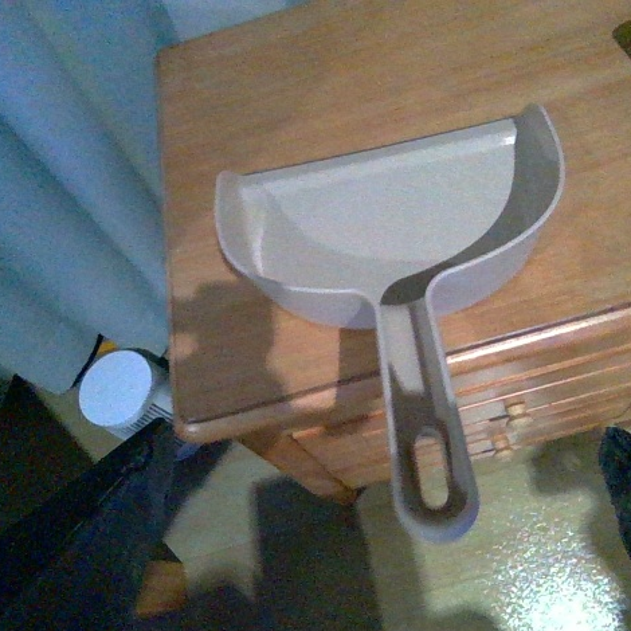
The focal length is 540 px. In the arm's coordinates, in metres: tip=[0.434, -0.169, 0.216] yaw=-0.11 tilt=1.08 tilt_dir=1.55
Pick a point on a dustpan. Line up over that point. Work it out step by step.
Dustpan: pixel (380, 222)
Going straight down, the gripper lands at: (424, 625)
Offset right in the picture ≈ -0.009 m
Offset up in the picture ≈ 0.228 m
Picture right, in the arm's axes = (cos(yaw), sin(yaw)) = (cos(-0.11), sin(-0.11)) = (0.994, -0.110)
Picture up, in the arm's axes = (-sin(yaw), cos(yaw)) = (0.110, 0.994)
Move = offset right * picture right + offset up * picture up = -0.009 * (0.994, -0.110) + 0.228 * (0.110, 0.994) = (0.016, 0.228) m
Goal = tip + move = (0.434, -0.169) + (0.016, 0.228) = (0.450, 0.059) m
Distance to move = sqrt(0.016^2 + 0.228^2) = 0.229 m
Lined up to begin with (within 0.02 m)? 0.229 >= 0.02, so no
